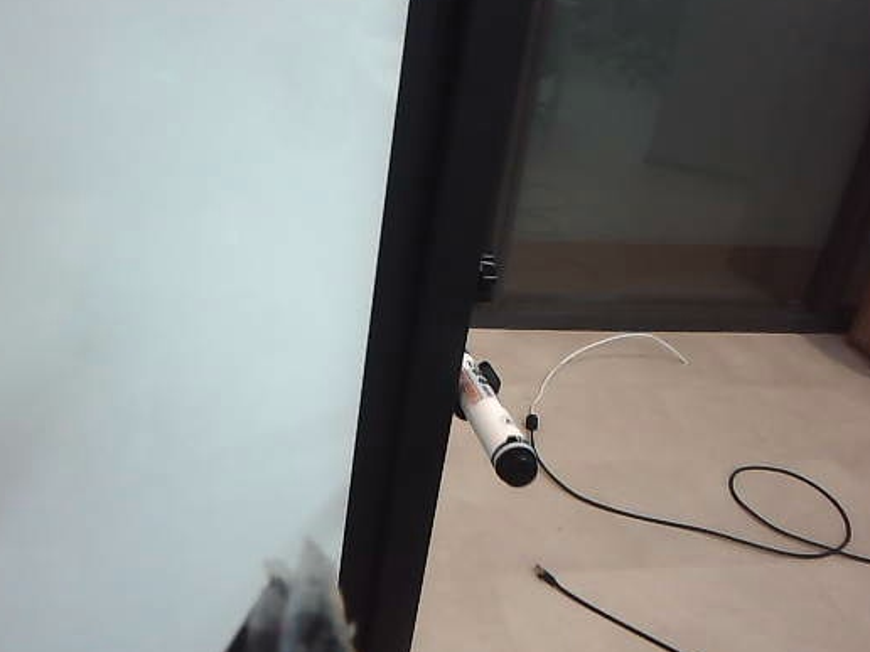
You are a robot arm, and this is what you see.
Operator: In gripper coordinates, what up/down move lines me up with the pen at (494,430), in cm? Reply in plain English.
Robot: Shift 10.5 cm down.
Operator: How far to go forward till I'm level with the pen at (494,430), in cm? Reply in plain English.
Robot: Approximately 15.0 cm.
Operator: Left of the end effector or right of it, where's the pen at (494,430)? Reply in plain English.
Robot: From what I can see, right.
